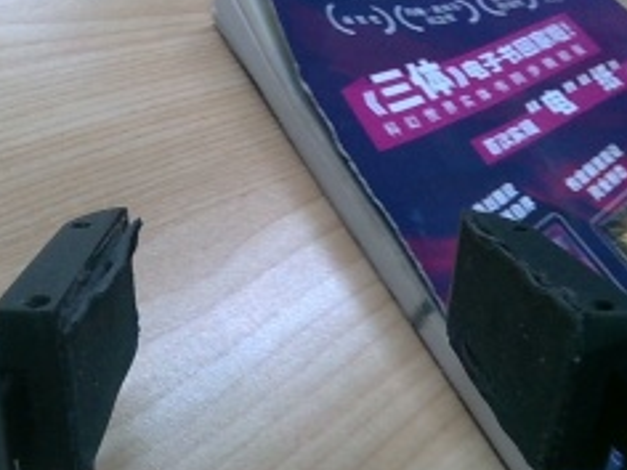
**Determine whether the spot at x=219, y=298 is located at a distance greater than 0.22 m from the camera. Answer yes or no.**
No.

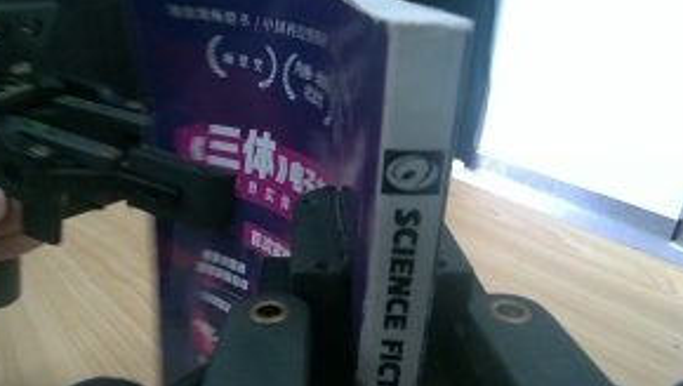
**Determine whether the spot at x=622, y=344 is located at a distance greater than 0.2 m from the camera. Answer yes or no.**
Yes.

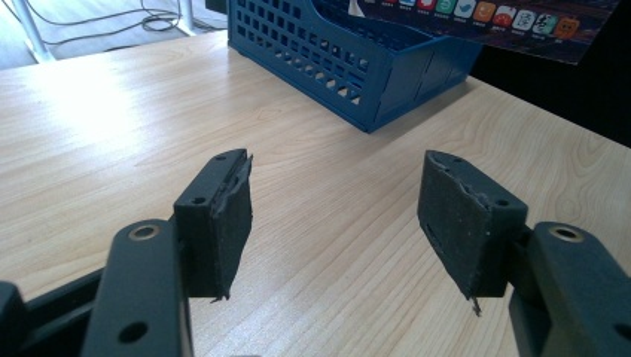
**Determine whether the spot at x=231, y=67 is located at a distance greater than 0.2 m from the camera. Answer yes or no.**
Yes.

